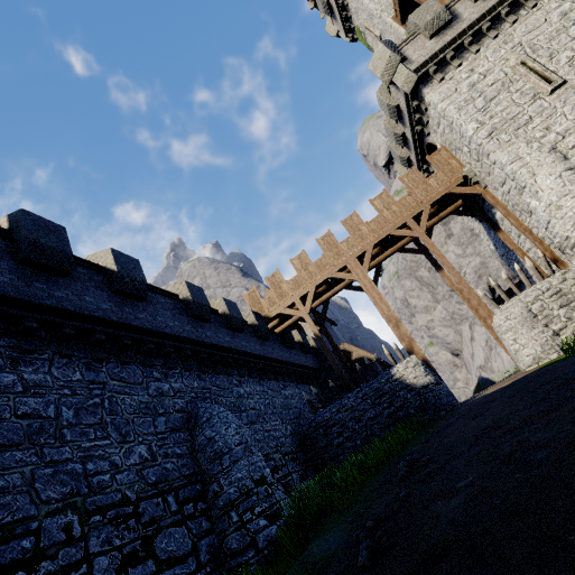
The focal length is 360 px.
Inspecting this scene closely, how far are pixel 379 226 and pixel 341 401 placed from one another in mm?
10209

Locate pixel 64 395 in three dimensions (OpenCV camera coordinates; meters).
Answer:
(-5.67, 2.76, 9.11)

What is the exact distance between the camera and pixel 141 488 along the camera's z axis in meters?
9.24

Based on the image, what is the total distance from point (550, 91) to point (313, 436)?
19531 mm

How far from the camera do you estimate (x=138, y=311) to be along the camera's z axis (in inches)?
515

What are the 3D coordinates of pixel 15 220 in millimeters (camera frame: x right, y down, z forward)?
(-7821, -1906, 10531)

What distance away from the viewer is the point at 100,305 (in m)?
11.6

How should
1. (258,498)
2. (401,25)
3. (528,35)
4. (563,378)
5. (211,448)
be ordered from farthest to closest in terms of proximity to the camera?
(401,25)
(528,35)
(211,448)
(258,498)
(563,378)

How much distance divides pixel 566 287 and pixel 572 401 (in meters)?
11.4

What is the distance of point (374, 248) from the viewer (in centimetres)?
2215

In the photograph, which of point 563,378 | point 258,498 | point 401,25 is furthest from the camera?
point 401,25

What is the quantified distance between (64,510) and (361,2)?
111 ft

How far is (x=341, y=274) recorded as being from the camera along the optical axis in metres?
21.3

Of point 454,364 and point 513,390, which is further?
point 454,364

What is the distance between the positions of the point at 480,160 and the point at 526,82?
363 cm

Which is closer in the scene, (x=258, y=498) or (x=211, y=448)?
(x=258, y=498)

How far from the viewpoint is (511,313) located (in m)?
16.4

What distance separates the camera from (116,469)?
899 cm

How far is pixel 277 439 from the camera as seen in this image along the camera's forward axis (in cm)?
1674

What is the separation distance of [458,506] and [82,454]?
8.21 m

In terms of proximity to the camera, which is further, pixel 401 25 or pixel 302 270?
pixel 401 25

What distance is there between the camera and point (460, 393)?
2243 inches

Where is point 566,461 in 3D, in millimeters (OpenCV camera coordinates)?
(3836, 2393, 4768)
